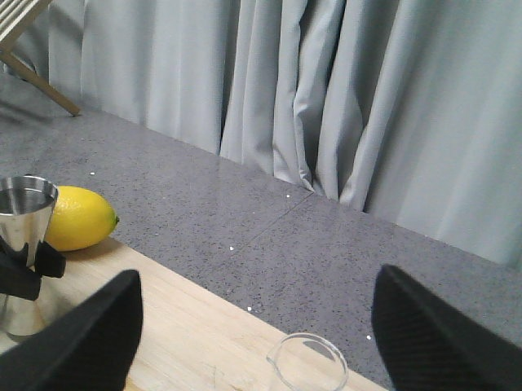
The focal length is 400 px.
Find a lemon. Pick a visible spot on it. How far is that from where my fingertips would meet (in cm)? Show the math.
Where the fingertips would meet: at (266, 295), depth ≈ 11.7 cm
Lemon: at (84, 217), depth ≈ 38.4 cm
Forward = object depth - fingertip depth = 38.4 - 11.7 = 26.7 cm
Right of the fingertips ≈ -17.2 cm
Down from the fingertips ≈ -0.2 cm
Distance = √(forward² + right² + down²) = √(26.7² + (-17.2)² + (-0.2)²) = 31.8 cm
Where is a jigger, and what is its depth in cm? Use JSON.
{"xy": [28, 197], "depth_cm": 28.9}
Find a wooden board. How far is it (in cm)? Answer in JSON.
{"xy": [201, 344], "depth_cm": 33.2}
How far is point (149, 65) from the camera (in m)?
0.80
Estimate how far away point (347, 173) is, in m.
0.64
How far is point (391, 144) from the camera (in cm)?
61.0
